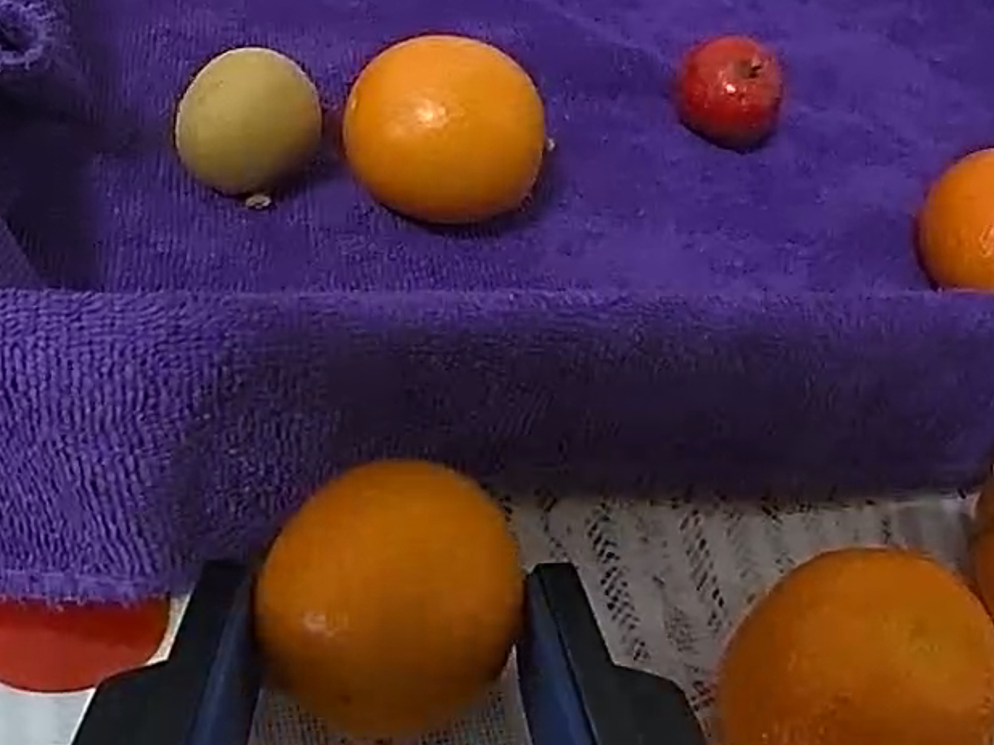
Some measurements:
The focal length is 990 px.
Look at the greenish round fruit at (246,119). Is the orange at (386,634) farther from the camera than that, or closer? closer
in this photo, which way does the small red fruit at (727,90) have to slide to end up at the greenish round fruit at (246,119): right or left? left
From the camera's view, to reach the small red fruit at (727,90), which way must the orange at (386,634) travel horizontally? right
